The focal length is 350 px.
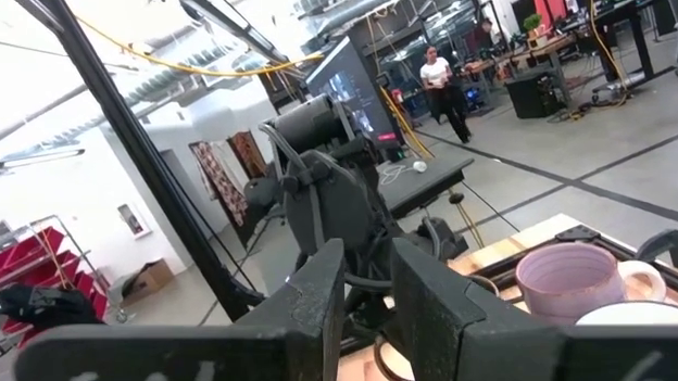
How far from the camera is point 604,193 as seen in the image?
7.749ft

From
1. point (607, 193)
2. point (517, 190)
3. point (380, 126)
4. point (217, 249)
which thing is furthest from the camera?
point (517, 190)

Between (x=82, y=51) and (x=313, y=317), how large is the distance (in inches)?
29.69

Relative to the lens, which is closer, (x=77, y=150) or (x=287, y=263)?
(x=287, y=263)

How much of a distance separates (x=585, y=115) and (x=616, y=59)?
2.612ft

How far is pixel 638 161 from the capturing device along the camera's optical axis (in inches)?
99.80

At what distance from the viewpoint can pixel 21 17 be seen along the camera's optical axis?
9.991 feet

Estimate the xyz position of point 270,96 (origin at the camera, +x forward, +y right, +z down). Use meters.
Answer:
(5.464, -1.076, -1.471)

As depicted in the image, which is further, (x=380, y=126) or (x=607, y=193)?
(x=607, y=193)

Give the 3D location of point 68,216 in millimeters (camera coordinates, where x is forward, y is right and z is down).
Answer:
(4755, -3712, 360)

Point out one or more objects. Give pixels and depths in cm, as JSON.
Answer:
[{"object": "lavender mug", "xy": [567, 278], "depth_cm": 36.2}]

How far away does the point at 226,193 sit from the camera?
15.998 feet

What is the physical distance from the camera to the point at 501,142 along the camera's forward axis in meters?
4.291

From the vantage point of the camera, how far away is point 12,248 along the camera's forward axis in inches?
164.78

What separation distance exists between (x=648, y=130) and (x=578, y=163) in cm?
60.0

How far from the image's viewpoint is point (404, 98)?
563.8 centimetres

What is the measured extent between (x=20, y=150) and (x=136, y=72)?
1734mm

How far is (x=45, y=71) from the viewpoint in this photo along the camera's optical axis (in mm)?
3772
